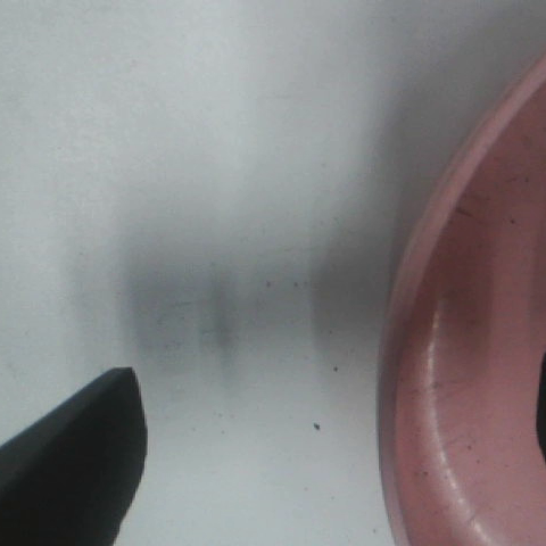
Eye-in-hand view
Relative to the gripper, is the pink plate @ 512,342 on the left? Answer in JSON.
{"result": false}
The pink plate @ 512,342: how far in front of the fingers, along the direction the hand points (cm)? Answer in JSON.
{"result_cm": 3.3}
